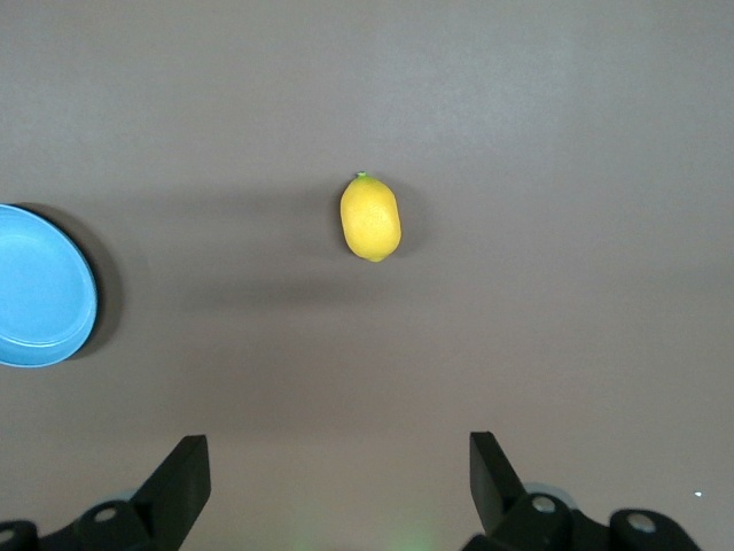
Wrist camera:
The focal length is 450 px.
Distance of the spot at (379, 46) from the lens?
~44.1 cm.

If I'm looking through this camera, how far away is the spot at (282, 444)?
~58.5 cm.

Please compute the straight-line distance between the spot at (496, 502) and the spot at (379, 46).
~43.6 cm.

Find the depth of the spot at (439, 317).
~52.3 cm.

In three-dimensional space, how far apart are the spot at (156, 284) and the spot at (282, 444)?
~26.1 cm.

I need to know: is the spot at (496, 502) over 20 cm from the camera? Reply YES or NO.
NO.

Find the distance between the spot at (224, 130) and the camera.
~47.1 cm.

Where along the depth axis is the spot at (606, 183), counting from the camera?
~47.1 cm.

